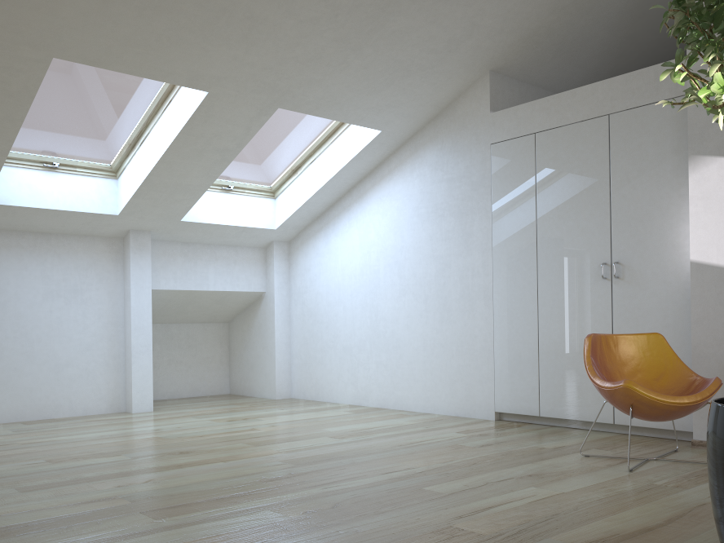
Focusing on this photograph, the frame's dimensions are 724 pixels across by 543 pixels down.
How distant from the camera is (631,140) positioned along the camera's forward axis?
492cm

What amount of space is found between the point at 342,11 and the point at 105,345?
385 cm

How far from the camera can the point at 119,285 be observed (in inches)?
277

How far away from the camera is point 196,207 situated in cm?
715

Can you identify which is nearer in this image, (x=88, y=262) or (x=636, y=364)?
(x=636, y=364)

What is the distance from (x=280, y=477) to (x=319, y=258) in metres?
4.07

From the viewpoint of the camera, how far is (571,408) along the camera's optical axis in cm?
519

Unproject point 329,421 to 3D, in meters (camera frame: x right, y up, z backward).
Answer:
(-0.27, -1.24, -5.96)

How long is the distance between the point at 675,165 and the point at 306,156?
144 inches

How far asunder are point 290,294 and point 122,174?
2232mm

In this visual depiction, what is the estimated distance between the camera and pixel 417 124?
646 centimetres

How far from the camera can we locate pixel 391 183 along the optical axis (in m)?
6.82

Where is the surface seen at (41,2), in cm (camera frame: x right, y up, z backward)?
(-180, 151, -433)

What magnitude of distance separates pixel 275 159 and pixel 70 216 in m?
1.93

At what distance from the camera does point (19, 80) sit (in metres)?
4.85

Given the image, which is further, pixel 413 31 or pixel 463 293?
pixel 463 293

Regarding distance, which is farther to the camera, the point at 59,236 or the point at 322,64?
the point at 59,236

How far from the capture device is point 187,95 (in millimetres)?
5656

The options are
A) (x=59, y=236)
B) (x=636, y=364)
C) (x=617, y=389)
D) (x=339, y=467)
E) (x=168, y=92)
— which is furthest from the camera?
(x=59, y=236)

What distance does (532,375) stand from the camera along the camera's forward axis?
5.48 meters

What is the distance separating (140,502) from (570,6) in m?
4.50

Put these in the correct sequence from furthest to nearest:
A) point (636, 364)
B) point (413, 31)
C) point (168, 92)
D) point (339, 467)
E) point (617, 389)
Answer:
point (168, 92)
point (413, 31)
point (636, 364)
point (339, 467)
point (617, 389)

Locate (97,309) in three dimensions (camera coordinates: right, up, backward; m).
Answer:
(-2.45, -0.36, -6.88)
